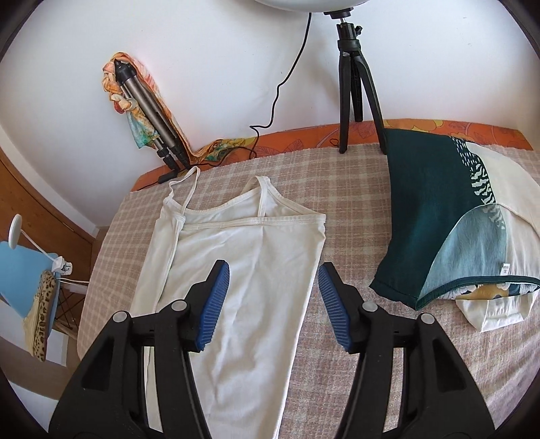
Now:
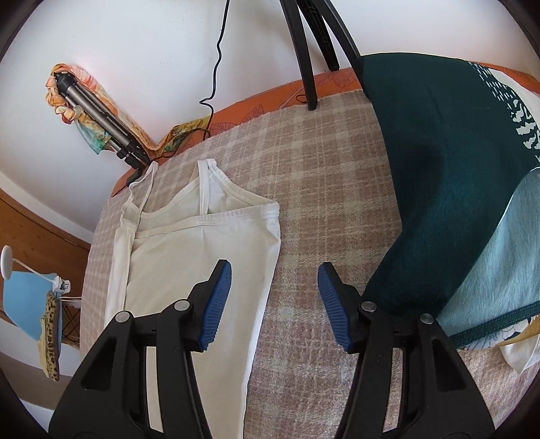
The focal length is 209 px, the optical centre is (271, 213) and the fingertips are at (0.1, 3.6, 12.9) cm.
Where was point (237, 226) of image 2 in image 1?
[292, 227]
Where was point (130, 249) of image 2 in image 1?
[177, 238]
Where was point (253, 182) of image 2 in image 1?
[301, 199]
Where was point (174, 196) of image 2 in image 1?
[228, 200]
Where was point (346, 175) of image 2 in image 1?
[365, 202]
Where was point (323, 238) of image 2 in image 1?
[350, 239]
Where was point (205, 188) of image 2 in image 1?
[265, 198]
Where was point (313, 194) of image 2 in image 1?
[343, 212]
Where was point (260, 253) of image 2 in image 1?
[311, 245]
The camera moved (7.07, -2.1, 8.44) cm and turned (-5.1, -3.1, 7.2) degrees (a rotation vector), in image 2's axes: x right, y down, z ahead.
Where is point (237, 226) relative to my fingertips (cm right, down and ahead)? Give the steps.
Match in image 1: (292, 227)
Lens distortion: small
With the camera's turn undone = (292, 227) rotated by (5.1, 3.1, -7.2) degrees = (304, 205)
Shift in x = 304 - 237 = 67 px
Pixels from centre = 304 - 271 = 33 px
Depth = (focal length · move right - pixels from centre · move ahead) / shift = (209 · 7.07 - 33 · 8.44) / 67 = (1477.63 - 278.52) / 67 = 1199.11 / 67 = 17.9 cm
Right of the camera = (x - centre x) · depth / focal length = (237 - 271) · 17.9 / 209 = -2.9 cm
Down from the camera = (y - centre y) · depth / focal length = (226 - 213) · 17.9 / 209 = 1.1 cm
From the fingertips = (right, down, depth) - fingertips = (-2.9, 1.1, 17.9) - (0.1, 3.6, 12.9) = (-3.0, -2.5, 5.0) cm
Would the fingertips close on that exact spot? no
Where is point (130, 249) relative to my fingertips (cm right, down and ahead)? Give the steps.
Match in image 1: (177, 238)
Lens distortion: too large to triangulate
Depth ≈ 24.9 cm
Right of the camera ≈ -20.5 cm
Down from the camera ≈ 5.2 cm
From the fingertips = (right, down, depth) - fingertips = (-20.5, 5.2, 24.9) - (0.1, 3.6, 12.9) = (-20.6, 1.6, 12.0) cm
Would the fingertips close on that exact spot? no
